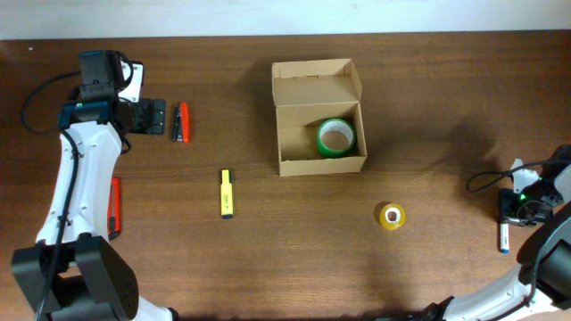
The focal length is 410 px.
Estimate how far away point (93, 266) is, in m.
0.42
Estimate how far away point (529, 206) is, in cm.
78.4
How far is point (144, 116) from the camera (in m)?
0.74
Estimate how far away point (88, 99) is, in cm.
56.8
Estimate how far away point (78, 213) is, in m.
0.45
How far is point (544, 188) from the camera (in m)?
0.73
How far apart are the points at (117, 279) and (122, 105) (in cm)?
25.6
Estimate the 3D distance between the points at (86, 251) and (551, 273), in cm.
53.6
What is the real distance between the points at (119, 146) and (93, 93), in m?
0.11
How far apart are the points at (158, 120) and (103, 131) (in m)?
0.24
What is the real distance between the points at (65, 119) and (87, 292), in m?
0.23
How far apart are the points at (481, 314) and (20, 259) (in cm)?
61.3
